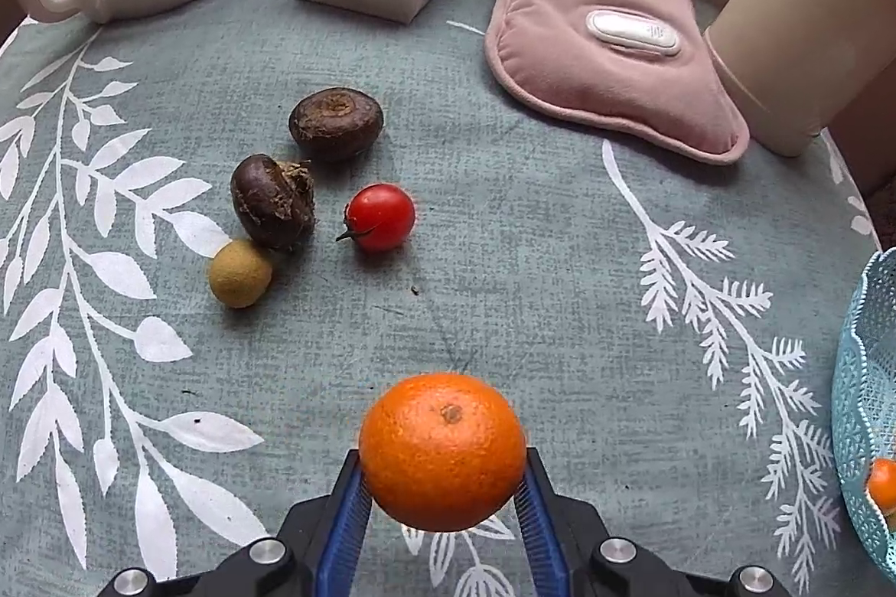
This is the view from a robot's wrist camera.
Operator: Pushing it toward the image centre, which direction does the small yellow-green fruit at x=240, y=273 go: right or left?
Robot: right
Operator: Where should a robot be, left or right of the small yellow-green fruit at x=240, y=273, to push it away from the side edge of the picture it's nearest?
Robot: left
